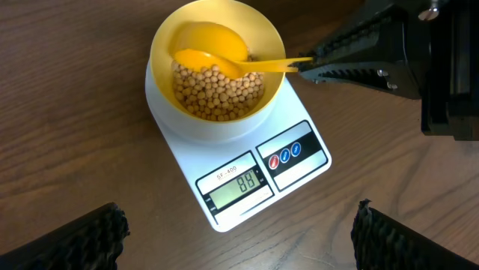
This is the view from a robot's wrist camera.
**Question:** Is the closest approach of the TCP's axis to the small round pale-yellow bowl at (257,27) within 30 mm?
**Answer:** no

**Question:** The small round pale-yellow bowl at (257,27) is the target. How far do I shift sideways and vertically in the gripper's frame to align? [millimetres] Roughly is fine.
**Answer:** 17 mm to the right and 63 mm up

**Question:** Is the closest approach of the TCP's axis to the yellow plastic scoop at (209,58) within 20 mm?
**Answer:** no

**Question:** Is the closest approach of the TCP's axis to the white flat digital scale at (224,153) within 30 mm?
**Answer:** no

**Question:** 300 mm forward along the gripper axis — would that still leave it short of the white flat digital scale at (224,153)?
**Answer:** no

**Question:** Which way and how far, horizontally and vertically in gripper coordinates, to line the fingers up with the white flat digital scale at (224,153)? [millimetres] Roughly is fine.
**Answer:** 17 mm to the left and 56 mm down

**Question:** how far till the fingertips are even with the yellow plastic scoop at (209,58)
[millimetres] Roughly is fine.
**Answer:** approximately 139 mm

